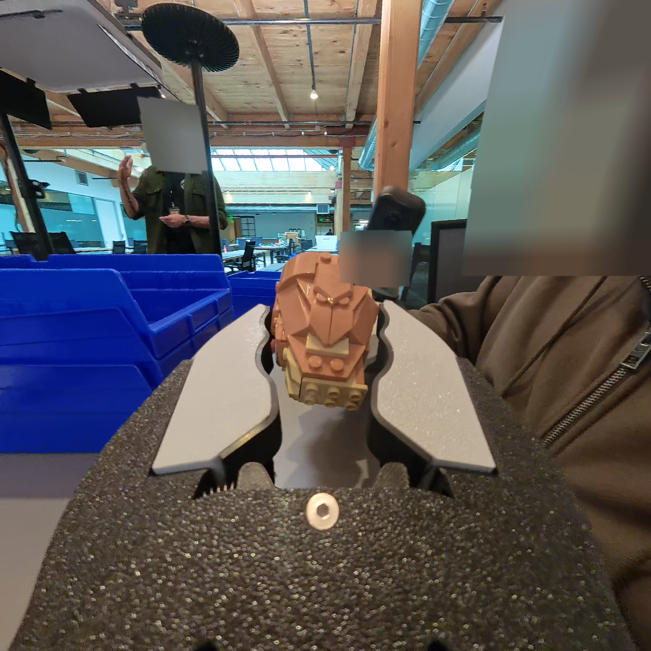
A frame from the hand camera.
**Let me know whether the point at [140, 3] is farther from the camera than 150 centimeters.
A) No
B) Yes**
B)

**Distance from the point at [170, 324] to the point at [305, 308]?
A) 65 centimeters
B) 11 centimeters
C) 20 centimeters
D) 36 centimeters**
C)

**For this photo, is the point at [488, 15] or the point at [170, 324] closer to the camera?
A) the point at [170, 324]
B) the point at [488, 15]**
A)

**What is the distance between the camera and the point at [295, 60]?
A) 1448 centimeters
B) 385 centimeters
C) 599 centimeters
D) 931 centimeters**
B)

